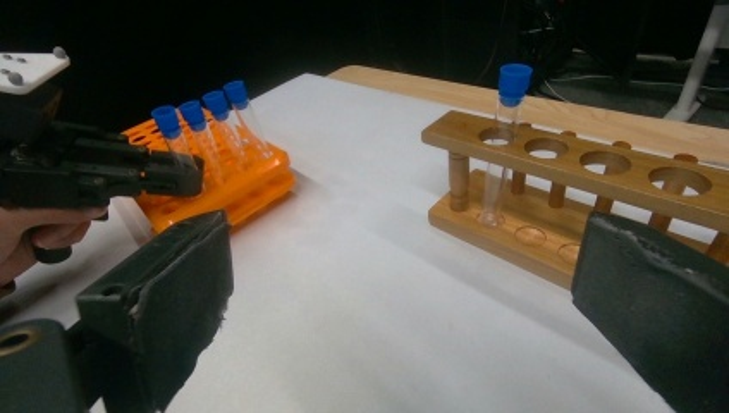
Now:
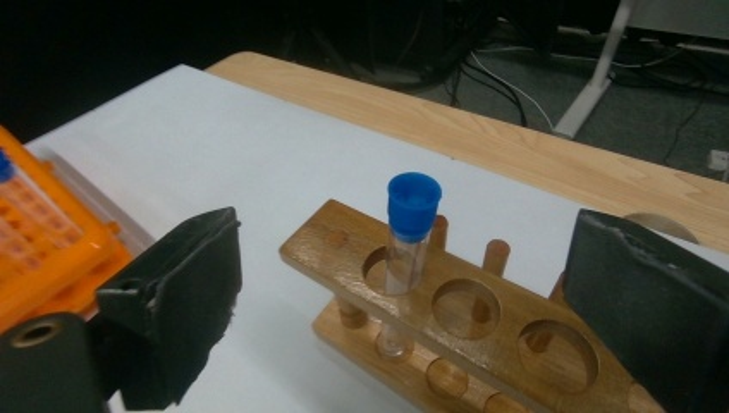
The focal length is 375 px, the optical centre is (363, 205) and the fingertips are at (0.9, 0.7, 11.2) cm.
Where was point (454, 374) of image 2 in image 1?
[535, 236]
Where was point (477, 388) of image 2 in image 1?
[553, 240]
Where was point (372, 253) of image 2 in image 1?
[483, 131]
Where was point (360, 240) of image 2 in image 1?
[474, 125]
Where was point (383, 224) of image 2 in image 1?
[489, 118]
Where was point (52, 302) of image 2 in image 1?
[248, 197]
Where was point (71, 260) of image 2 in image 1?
[261, 170]
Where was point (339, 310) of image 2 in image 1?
[451, 197]
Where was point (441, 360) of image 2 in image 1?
[525, 228]
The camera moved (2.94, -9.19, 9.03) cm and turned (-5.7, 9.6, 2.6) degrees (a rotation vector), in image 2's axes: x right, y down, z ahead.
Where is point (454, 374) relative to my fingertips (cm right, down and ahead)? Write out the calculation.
In image 1: (535, 236)
Lens distortion: small
Without the rotation = (535, 236) rotated by (5.7, -9.6, -2.6) degrees = (464, 192)
Parallax in y = 192 - 374 = -182 px
Pixels from centre = 192 - 205 = -13 px
Depth = (focal length × move down - pixels from centre × move ahead) / parallax = (375 × (-9.19) - (-13) × 9.03) / (-182) = (-3446.25 - (-117.39)) / (-182) = -3328.86 / (-182) = 18.3 cm
Right of the camera = (x - centre x) × depth / focal length = (454 - 363) × 18.3 / 375 = 4.4 cm
Down from the camera = (y - centre y) × depth / focal length = (374 - 205) × 18.3 / 375 = 8.2 cm
From the fingertips = (right, down, depth) - fingertips = (4.4, 8.2, 18.3) - (0.9, 0.7, 11.2) = (3.5, 7.5, 7.1) cm
Is that point where the fingertips would close? no
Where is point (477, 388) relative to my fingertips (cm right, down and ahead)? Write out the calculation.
In image 1: (553, 240)
Lens distortion: small
Without the rotation = (553, 240) rotated by (5.7, -9.6, -2.6) degrees = (480, 195)
Parallax in y = 195 - 388 = -193 px
Pixels from centre = 195 - 205 = -10 px
Depth = (focal length × move down - pixels from centre × move ahead) / parallax = (375 × (-9.19) - (-10) × 9.03) / (-193) = (-3446.25 - (-90.3)) / (-193) = -3355.95 / (-193) = 17.4 cm
Right of the camera = (x - centre x) × depth / focal length = (477 - 363) × 17.4 / 375 = 5.3 cm
Down from the camera = (y - centre y) × depth / focal length = (388 - 205) × 17.4 / 375 = 8.5 cm
From the fingertips = (right, down, depth) - fingertips = (5.3, 8.5, 17.4) - (0.9, 0.7, 11.2) = (4.4, 7.8, 6.2) cm
Is that point where the fingertips would close? no
